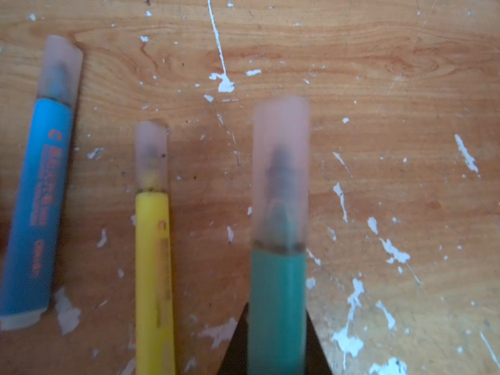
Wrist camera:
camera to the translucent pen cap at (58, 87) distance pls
4.5 in
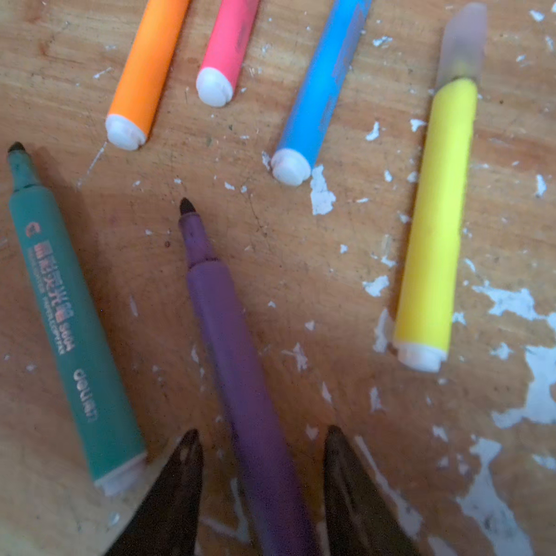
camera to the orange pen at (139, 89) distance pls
4.8 in
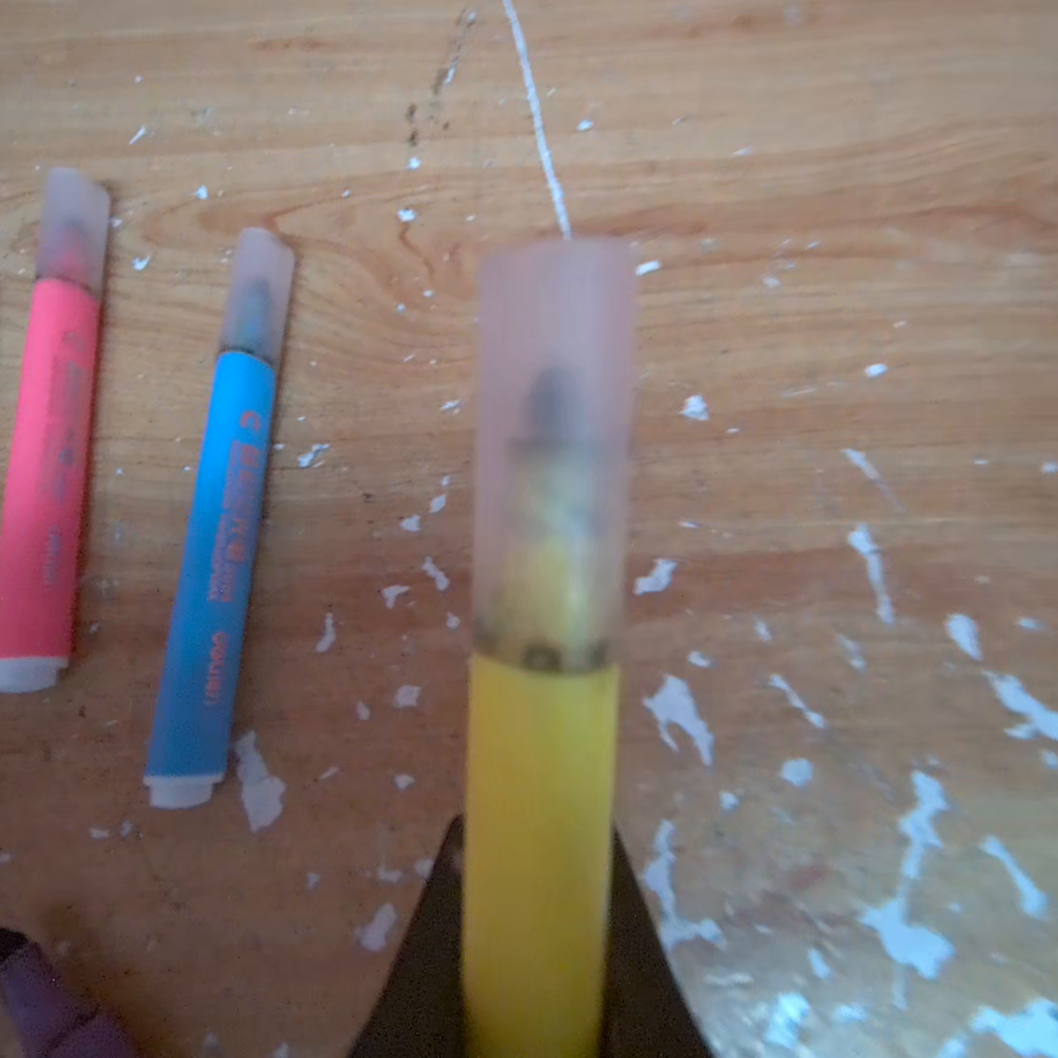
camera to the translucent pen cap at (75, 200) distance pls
6.7 in
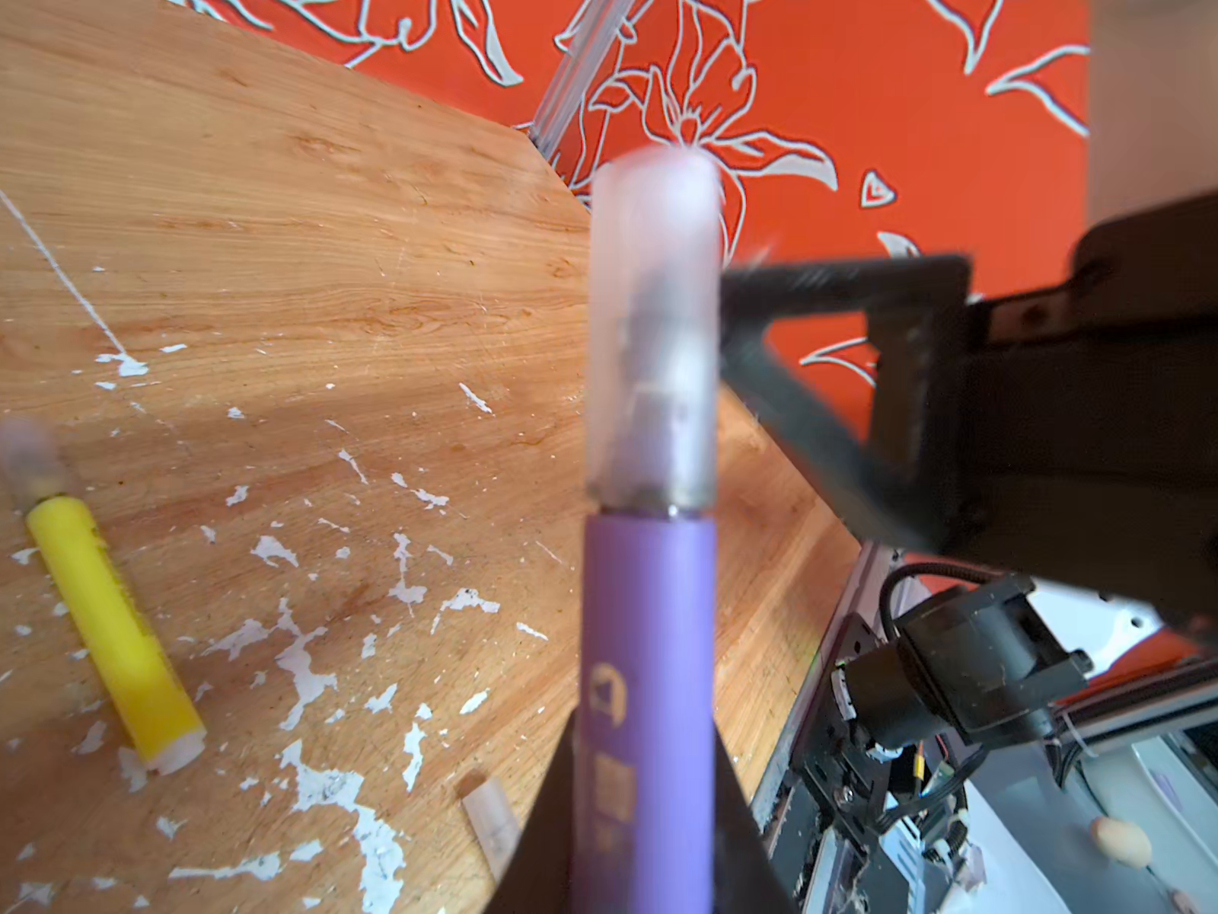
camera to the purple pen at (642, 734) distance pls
2.0 in
